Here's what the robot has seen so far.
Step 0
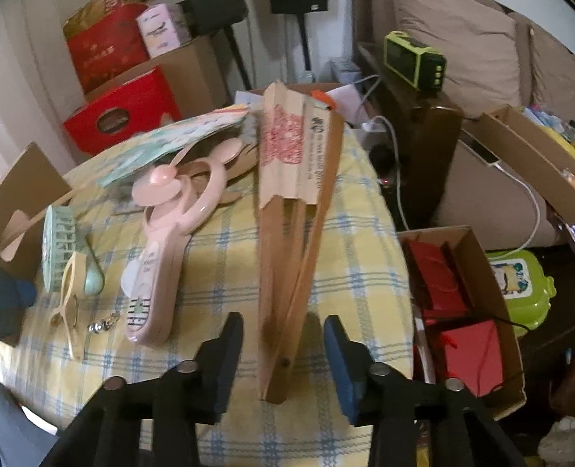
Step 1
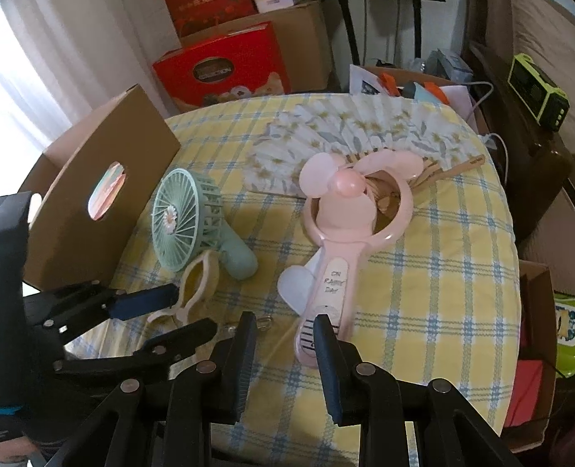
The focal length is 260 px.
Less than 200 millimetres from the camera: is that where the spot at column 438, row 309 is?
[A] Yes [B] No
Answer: [A] Yes
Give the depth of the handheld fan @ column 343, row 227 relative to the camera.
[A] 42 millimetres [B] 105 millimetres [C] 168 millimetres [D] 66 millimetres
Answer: [C] 168 millimetres
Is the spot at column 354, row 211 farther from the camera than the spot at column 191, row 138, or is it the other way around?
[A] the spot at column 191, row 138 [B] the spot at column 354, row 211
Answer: [A] the spot at column 191, row 138
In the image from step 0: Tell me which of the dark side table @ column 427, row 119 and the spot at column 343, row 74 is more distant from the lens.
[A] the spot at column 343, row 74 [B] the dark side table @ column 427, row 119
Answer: [A] the spot at column 343, row 74
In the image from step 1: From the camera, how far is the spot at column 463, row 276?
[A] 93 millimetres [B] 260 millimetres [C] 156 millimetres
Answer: [C] 156 millimetres
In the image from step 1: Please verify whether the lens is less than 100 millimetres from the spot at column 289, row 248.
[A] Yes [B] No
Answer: [B] No
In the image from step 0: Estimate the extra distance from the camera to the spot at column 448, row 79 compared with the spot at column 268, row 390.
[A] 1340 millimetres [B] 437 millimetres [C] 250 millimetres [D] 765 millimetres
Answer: [B] 437 millimetres
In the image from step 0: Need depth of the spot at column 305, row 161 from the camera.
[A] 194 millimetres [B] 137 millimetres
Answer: [A] 194 millimetres
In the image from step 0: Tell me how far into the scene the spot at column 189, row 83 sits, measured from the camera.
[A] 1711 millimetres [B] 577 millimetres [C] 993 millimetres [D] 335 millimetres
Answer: [B] 577 millimetres
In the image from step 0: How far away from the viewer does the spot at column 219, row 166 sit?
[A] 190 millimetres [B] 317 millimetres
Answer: [A] 190 millimetres
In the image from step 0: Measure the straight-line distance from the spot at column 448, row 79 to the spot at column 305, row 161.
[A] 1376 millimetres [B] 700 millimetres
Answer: [B] 700 millimetres
